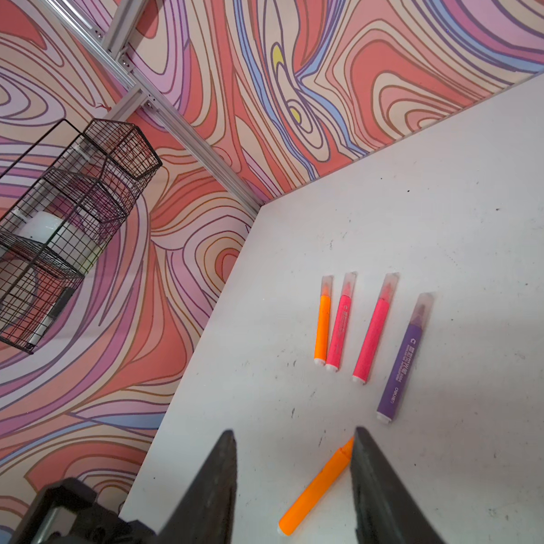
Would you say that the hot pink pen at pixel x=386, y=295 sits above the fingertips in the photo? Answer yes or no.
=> yes
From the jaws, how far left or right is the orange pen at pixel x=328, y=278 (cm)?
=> right 5.5 cm
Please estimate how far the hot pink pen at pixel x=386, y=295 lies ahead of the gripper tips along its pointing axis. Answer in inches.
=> 10.6 in
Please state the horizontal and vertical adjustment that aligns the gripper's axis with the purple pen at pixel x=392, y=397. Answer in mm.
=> right 101 mm; down 157 mm
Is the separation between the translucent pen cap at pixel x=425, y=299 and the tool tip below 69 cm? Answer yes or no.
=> yes
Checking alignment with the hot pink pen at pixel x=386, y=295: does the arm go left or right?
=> right
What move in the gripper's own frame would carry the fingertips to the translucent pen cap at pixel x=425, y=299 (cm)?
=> right 15.3 cm; down 9.6 cm; forward 24.0 cm
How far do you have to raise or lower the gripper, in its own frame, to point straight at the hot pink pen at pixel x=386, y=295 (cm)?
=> down 10.8 cm
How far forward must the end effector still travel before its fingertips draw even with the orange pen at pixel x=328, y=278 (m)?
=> 0.367 m
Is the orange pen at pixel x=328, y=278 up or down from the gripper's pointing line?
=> down
